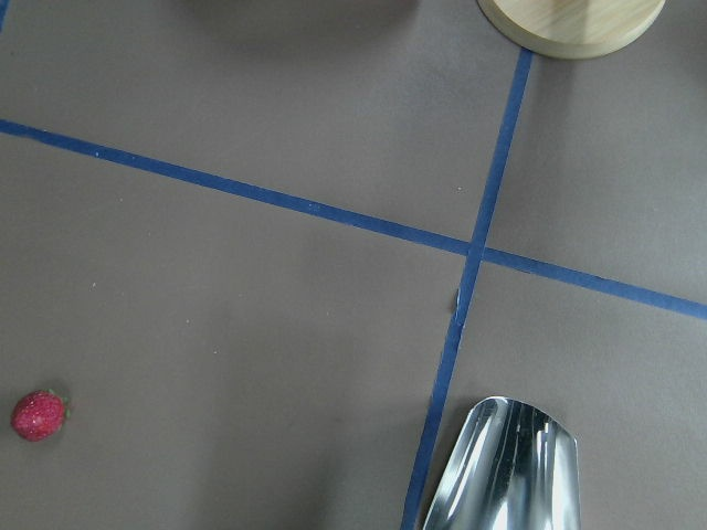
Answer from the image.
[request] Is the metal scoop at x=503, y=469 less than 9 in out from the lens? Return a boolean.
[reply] False
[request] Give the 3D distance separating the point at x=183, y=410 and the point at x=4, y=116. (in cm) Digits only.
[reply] 26.2
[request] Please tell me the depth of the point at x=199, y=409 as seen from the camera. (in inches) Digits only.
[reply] 14.0
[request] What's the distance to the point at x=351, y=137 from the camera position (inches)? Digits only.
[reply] 14.9
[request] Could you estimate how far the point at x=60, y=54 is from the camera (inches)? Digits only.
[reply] 15.5
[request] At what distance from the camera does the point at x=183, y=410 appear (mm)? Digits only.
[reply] 355
